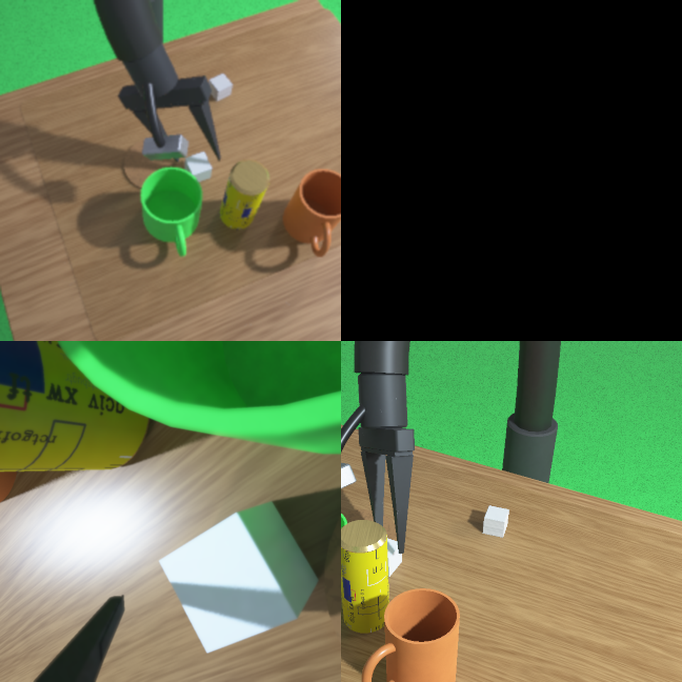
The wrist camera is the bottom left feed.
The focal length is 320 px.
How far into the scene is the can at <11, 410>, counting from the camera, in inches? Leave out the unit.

3.6

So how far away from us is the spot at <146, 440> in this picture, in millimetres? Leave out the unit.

144

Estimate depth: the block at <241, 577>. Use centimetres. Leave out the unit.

9.0

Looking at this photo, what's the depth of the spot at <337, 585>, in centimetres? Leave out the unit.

10.1

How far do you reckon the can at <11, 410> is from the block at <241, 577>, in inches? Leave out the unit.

3.0

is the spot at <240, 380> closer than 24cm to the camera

yes

